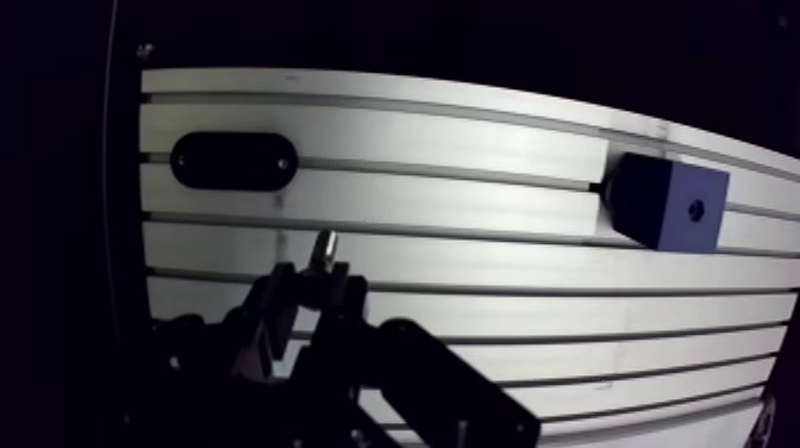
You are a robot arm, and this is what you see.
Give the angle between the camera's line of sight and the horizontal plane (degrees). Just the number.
75
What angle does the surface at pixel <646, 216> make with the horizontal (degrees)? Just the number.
87
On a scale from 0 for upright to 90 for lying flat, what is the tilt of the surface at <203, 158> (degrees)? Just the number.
81
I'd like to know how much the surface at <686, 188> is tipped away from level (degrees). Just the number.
0
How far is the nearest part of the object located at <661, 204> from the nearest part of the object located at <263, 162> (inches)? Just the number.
10.2
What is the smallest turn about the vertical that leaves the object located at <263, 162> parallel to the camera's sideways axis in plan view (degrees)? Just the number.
4
